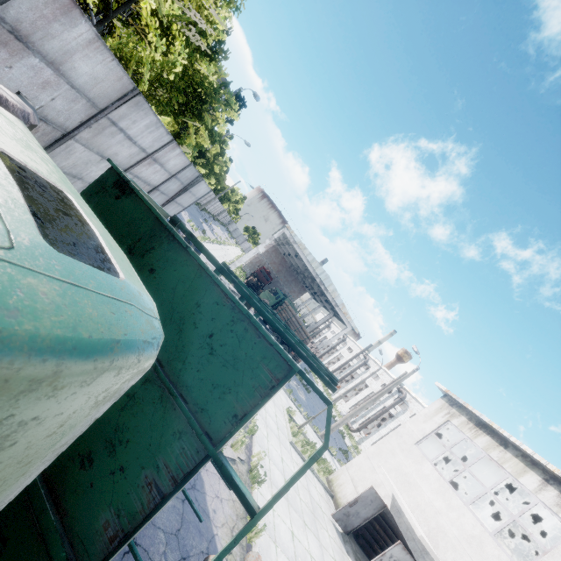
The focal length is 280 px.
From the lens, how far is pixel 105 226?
225 centimetres

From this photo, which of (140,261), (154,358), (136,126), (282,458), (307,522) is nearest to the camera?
(154,358)

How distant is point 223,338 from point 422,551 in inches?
541

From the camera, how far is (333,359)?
2618 inches

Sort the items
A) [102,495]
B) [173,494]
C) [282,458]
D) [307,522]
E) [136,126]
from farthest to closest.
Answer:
[282,458] → [307,522] → [136,126] → [102,495] → [173,494]

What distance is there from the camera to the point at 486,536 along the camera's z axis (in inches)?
372

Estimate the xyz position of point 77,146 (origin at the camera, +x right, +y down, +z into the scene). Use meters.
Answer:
(-4.81, -3.17, 6.65)

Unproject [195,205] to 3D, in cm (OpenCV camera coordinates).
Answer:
(-1460, -1293, 4841)

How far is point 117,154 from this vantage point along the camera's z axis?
790cm

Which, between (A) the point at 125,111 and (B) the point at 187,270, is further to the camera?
(A) the point at 125,111

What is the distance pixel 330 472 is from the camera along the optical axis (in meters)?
15.4

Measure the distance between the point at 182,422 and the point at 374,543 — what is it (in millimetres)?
16825

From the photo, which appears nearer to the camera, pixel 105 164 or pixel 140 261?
pixel 140 261

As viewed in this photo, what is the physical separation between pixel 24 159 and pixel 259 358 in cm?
146

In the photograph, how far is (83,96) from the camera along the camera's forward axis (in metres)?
5.56

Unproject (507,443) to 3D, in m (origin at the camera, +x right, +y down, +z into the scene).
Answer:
(9.29, 6.68, 11.46)

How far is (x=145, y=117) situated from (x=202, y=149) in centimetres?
1029

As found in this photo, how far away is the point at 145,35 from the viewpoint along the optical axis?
7.48m

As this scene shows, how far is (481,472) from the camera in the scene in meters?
15.9

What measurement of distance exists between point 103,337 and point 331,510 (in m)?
16.1

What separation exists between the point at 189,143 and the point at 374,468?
18868 millimetres

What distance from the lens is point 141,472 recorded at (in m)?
1.61

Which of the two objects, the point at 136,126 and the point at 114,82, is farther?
the point at 136,126
